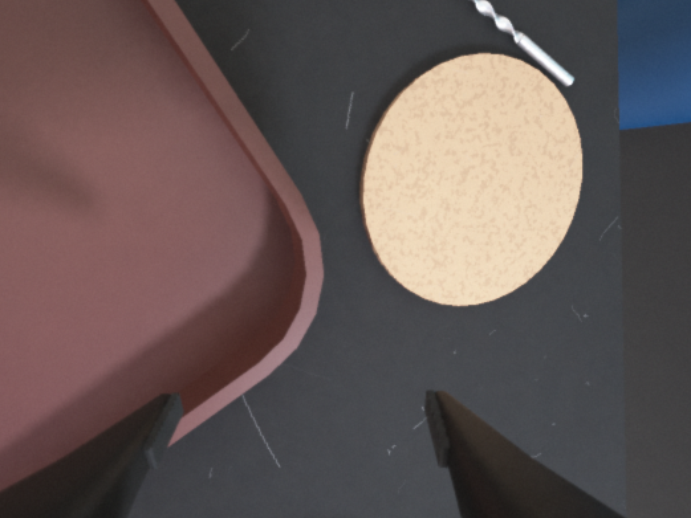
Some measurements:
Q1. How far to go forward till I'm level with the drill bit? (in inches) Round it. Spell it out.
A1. four inches

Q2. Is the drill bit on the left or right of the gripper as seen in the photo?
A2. right

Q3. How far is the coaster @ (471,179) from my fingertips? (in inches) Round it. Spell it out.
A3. four inches

